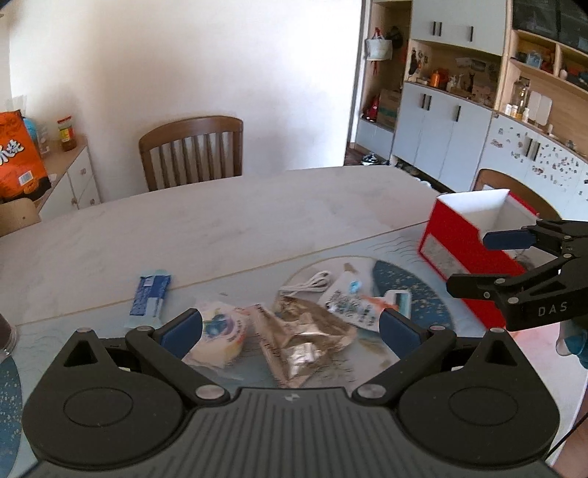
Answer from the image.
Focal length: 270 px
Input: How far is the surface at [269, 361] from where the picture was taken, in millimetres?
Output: Roughly 259 mm from the viewpoint.
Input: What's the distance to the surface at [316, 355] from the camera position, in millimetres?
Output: That's 273 mm.
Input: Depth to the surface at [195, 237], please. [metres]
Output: 0.435 m or so.
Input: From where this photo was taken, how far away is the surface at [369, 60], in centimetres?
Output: About 244.6 cm from the camera.
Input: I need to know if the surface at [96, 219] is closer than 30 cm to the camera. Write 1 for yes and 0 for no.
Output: 0
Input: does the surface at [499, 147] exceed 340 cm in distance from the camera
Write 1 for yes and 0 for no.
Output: 0
